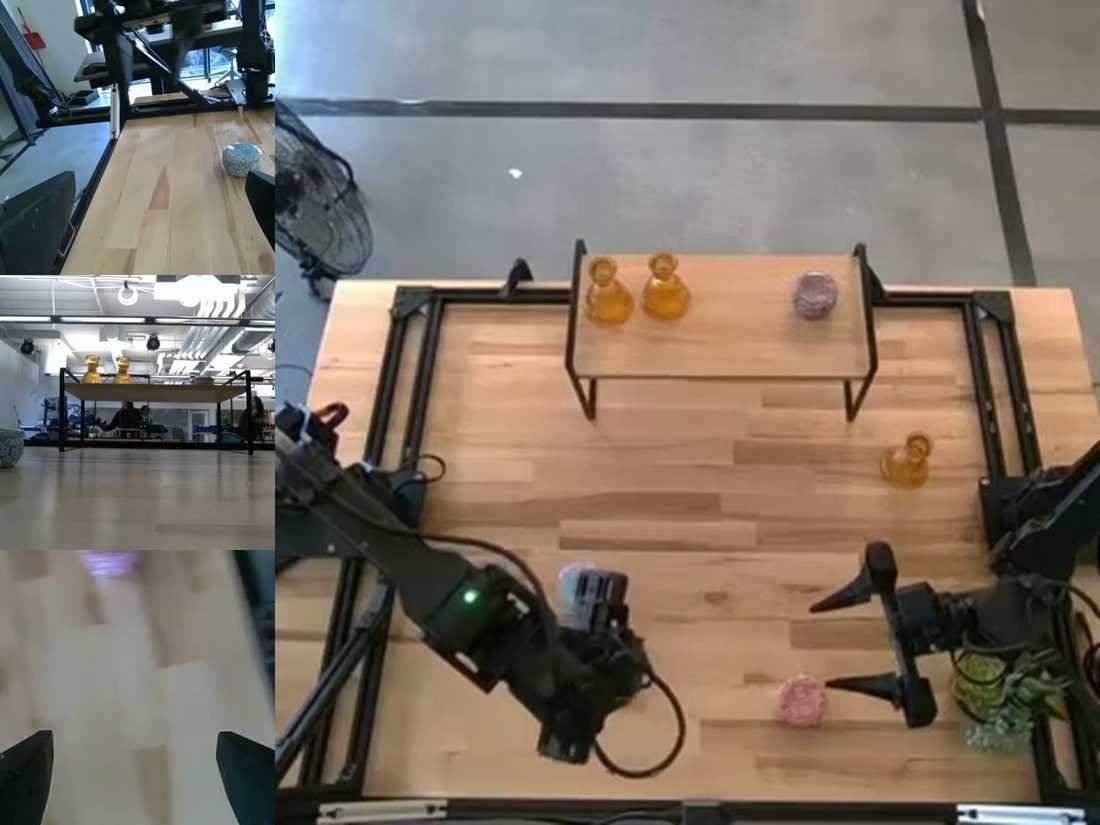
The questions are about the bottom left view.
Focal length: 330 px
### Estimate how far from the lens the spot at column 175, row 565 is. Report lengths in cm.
37.1

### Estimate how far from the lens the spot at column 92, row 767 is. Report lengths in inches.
12.4

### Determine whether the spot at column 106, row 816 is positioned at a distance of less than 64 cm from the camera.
yes

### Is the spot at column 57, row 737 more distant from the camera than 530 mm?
no

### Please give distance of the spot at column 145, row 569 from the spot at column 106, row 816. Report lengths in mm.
265

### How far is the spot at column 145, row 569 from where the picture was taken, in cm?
36.8

